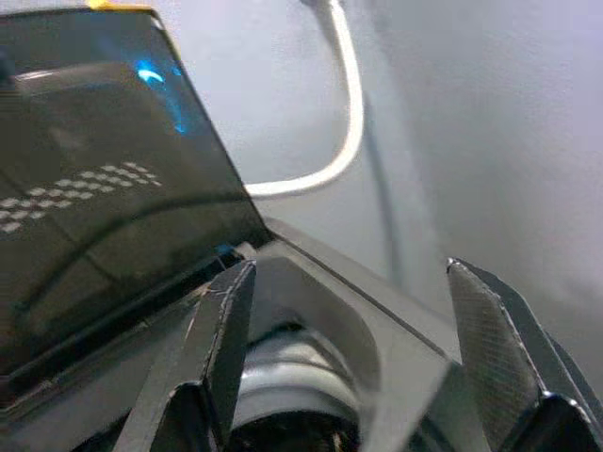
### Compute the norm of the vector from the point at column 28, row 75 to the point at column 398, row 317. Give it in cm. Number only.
34.7

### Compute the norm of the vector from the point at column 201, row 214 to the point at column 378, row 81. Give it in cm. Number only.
38.7

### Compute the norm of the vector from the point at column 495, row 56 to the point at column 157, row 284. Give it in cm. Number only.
50.3

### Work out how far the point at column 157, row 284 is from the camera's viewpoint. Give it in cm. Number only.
40.5

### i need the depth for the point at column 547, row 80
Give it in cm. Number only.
46.2

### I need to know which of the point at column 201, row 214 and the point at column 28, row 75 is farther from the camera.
point at column 201, row 214

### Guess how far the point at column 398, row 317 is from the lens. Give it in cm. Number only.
26.1

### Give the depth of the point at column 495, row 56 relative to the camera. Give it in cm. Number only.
49.8

